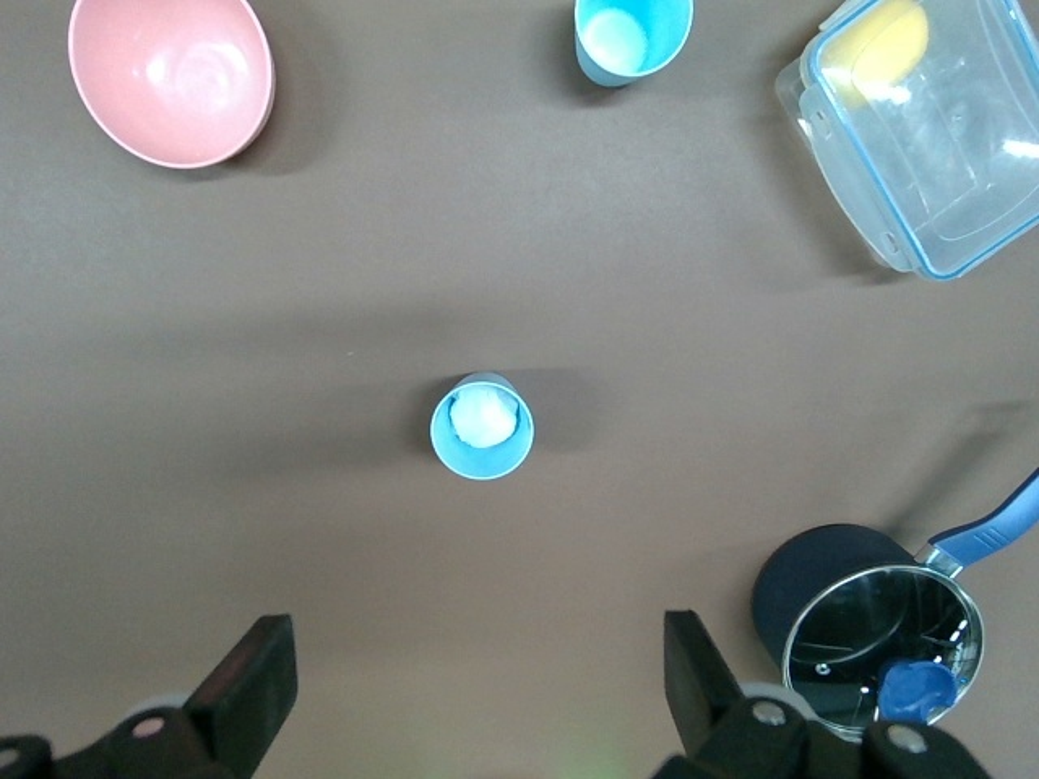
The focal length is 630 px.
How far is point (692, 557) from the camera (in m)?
0.59
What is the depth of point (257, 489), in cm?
56.1
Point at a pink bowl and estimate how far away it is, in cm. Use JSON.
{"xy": [174, 73], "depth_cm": 46.2}
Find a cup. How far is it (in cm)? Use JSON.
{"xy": [489, 463], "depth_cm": 50.0}
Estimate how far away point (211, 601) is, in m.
0.59
